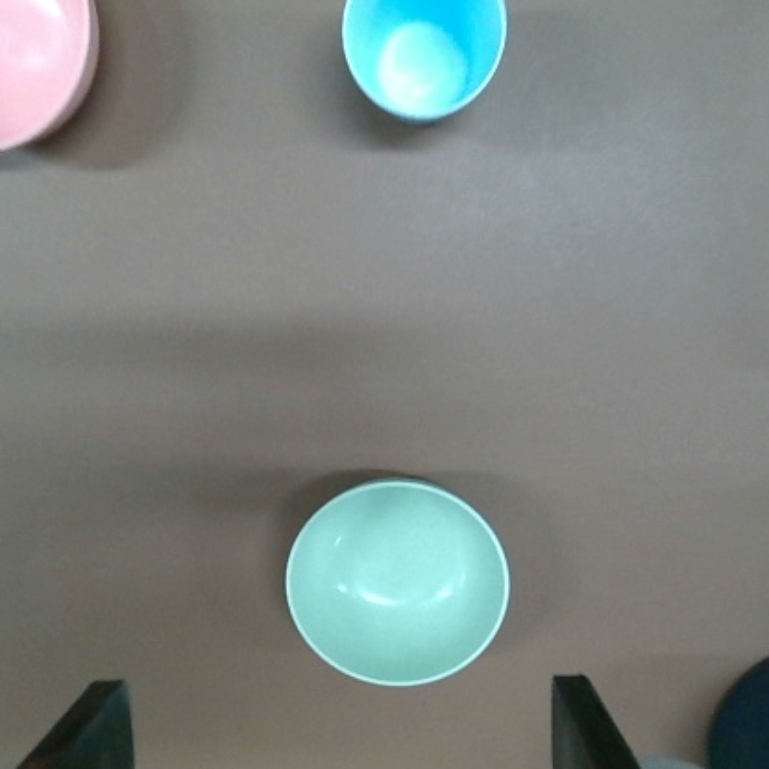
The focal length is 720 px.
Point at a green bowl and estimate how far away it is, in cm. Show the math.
Location: (396, 566)
Endpoints: (287, 582), (507, 582)
Size in the image = 507 - 287 = 220 px
Physical size ≈ 13.8 cm
Distance from the camera = focal length · physical size / size in the image = 720 · 13.8 / 220 = 45.2 cm
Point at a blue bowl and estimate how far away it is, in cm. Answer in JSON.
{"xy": [426, 39], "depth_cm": 40.1}
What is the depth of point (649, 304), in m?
0.43
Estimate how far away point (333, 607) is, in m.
0.47
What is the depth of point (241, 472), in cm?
47.1
